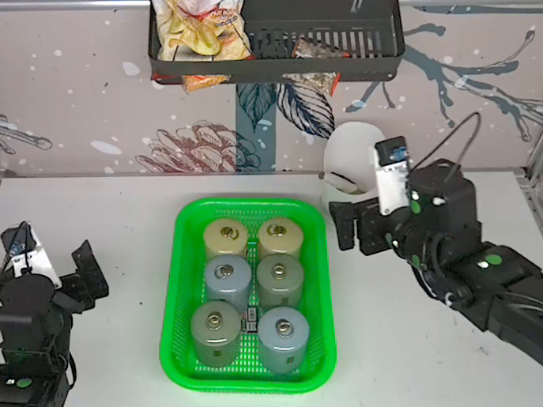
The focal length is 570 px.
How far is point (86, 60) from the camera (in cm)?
108.2
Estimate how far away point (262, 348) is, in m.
0.897
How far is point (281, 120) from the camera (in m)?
1.191
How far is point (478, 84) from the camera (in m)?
1.142
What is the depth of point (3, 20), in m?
1.014
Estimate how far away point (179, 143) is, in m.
1.230
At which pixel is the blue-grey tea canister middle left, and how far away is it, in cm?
(227, 277), 94.9 cm
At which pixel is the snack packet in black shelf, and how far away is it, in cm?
(304, 47), 93.5 cm
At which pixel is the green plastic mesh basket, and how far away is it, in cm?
(184, 295), 103.9 cm
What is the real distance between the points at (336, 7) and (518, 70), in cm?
42.3
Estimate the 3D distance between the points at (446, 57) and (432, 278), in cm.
63.9
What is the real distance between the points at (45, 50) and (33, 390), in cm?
68.7
